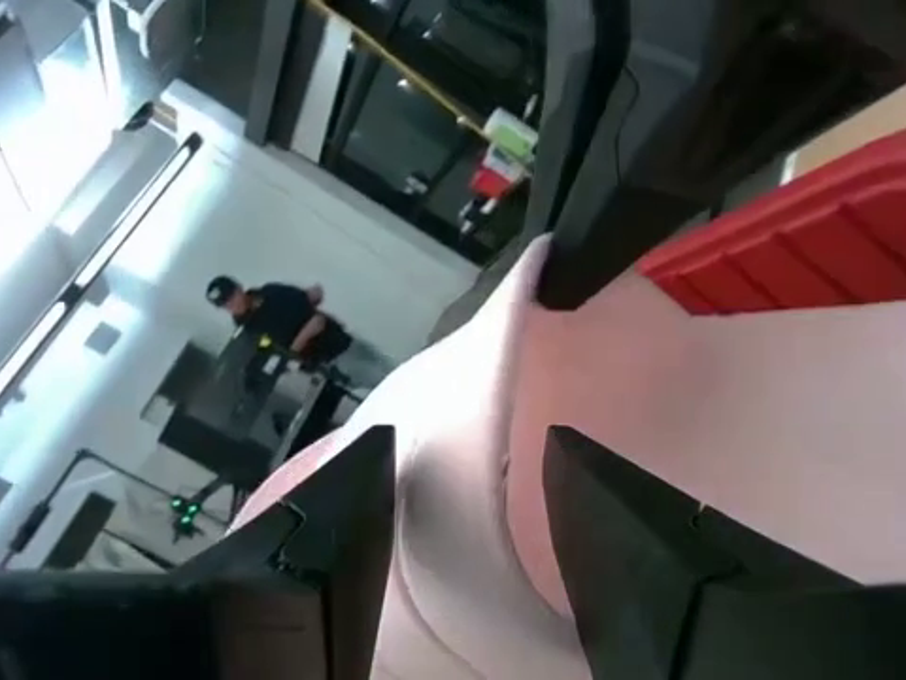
Operator: For this image, determine the depth of the bin at pixel x=837, y=238. Roughly is fine.
Robot: 29 centimeters
Operator: What left/right and up/down correction puts the bin at pixel x=837, y=238 dead ahead of the jaws? Roughly is fine.
Robot: right: 19 centimeters and up: 0 centimeters
